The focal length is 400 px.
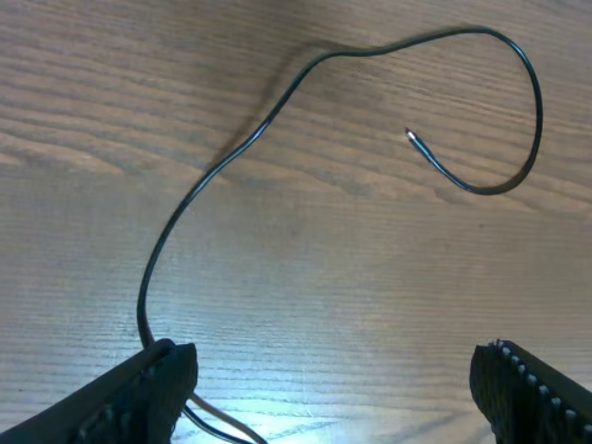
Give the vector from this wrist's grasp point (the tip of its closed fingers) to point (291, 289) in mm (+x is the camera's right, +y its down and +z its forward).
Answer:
(-11, 18, 216)

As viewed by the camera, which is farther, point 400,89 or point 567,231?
point 567,231

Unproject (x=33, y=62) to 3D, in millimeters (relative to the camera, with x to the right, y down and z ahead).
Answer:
(-173, -106, 283)

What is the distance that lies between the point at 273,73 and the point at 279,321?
190 millimetres

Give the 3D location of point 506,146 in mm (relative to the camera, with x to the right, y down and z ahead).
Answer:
(190, -69, 344)

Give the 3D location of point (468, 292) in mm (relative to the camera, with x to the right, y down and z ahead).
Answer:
(151, 62, 337)

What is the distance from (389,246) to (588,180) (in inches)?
8.60

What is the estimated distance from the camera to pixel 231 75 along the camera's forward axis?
0.999ft

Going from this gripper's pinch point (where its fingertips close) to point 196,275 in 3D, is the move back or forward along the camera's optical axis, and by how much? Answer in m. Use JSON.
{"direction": "forward", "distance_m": 0.205}

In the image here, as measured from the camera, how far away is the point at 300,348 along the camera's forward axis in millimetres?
312

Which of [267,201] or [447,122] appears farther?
[447,122]

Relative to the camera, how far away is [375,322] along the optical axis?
1.057ft

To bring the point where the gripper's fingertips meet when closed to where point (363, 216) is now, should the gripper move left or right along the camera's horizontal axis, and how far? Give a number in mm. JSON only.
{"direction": "right", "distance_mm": 46}

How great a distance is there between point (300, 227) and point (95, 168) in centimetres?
14.8

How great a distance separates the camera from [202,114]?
0.987 feet

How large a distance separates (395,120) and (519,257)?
16.9 cm

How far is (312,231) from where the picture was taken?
0.314 metres

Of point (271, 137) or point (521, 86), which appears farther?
point (521, 86)

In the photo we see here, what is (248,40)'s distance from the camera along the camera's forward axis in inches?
12.08

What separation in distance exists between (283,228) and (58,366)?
0.178m

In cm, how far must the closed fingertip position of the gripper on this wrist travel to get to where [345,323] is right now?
23.0

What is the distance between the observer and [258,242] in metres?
0.307

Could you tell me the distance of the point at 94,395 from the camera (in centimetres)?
7.0

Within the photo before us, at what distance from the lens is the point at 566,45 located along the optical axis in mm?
357

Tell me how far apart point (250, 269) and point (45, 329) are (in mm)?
140
